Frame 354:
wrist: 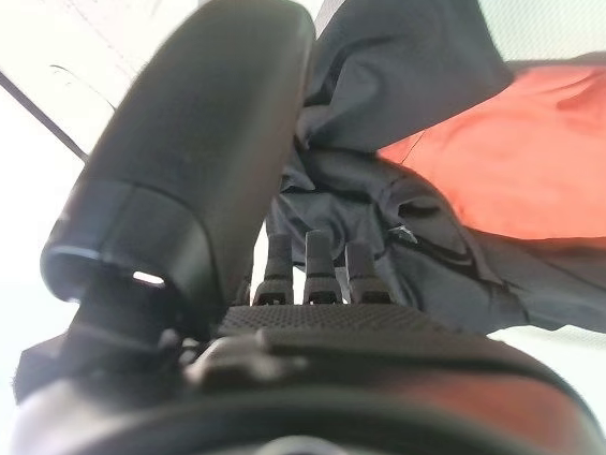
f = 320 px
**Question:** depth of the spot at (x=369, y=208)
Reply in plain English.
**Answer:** The distance from the camera to the spot at (x=369, y=208) is 35 cm.

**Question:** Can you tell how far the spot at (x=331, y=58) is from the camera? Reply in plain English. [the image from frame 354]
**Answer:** The spot at (x=331, y=58) is at a depth of 30 cm.

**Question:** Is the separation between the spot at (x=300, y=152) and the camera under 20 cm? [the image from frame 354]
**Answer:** no

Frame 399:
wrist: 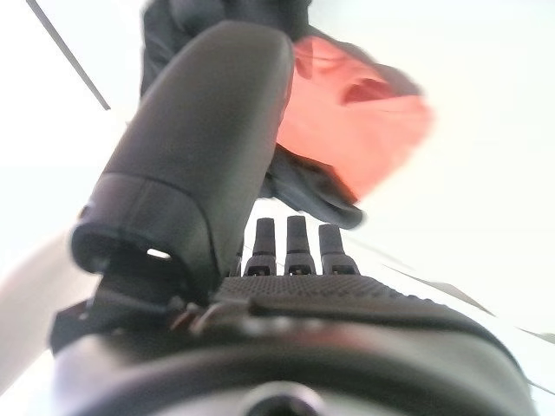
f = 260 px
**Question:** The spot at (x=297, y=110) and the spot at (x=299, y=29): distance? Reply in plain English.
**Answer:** A straight line from the spot at (x=297, y=110) to the spot at (x=299, y=29) would be 9 cm long.

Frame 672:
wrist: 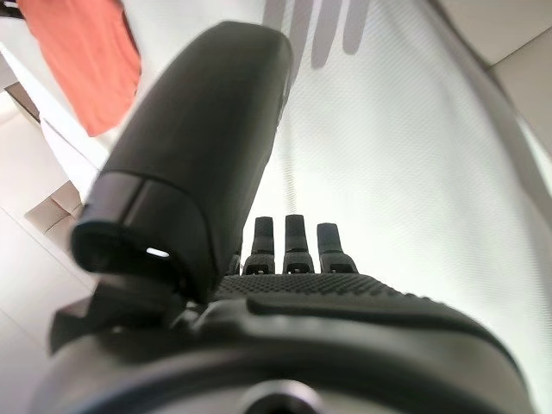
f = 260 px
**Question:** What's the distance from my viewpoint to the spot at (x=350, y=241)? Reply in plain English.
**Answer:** The spot at (x=350, y=241) is at a depth of 33 cm.

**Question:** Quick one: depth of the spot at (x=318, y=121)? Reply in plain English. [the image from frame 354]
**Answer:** The distance from the camera to the spot at (x=318, y=121) comes out to 34 cm.

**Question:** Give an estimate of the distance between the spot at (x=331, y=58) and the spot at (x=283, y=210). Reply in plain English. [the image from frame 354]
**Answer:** In the real scene, the spot at (x=331, y=58) and the spot at (x=283, y=210) are separated by 17 cm, point to point.

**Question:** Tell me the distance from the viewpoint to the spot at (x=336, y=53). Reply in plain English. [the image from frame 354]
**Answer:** The depth of the spot at (x=336, y=53) is 30 cm.

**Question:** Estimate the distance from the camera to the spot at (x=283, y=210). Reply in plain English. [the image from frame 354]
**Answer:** Seen from the camera, the spot at (x=283, y=210) lies at a depth of 39 cm.

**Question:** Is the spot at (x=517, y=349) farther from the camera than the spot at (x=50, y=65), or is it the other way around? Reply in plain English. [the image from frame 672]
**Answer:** From the camera's viewpoint, the farther of the spot at (x=517, y=349) and the spot at (x=50, y=65) is the spot at (x=50, y=65).

